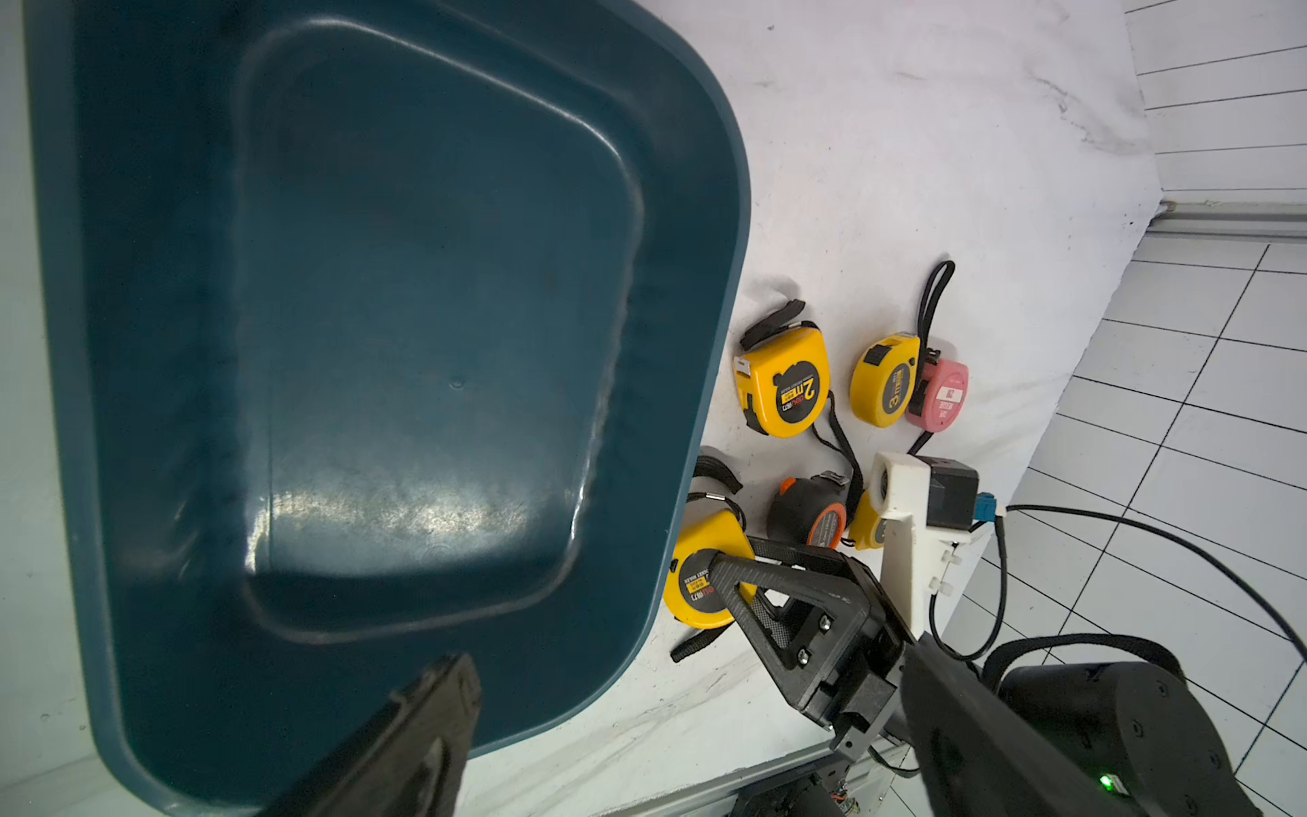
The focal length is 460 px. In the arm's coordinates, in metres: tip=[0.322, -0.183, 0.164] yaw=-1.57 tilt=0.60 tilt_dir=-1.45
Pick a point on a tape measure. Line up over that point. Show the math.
Tape measure: at (783, 364)
Spot straight below the gripper: (492, 421)
Gap right in the image ≈ 0.153 m
Gap up in the image ≈ 0.004 m
Image right, in the arm's axes = (cos(yaw), sin(yaw)) = (cos(-1.57), sin(-1.57)) = (0.001, -1.000)
Image up, in the arm's axes = (-sin(yaw), cos(yaw)) = (1.000, 0.001)
Move = gap right × image right + gap up × image up = 0.153 × (0.001, -1.000) + 0.004 × (1.000, 0.001) = (0.004, -0.153) m
Goal = tip + move = (0.322, -0.183) + (0.004, -0.153) = (0.326, -0.336) m
Length of the move = √(0.004² + (-0.153)²) = 0.153 m
Lined up already (within 0.02 m)? 0.153 ≥ 0.02, so no
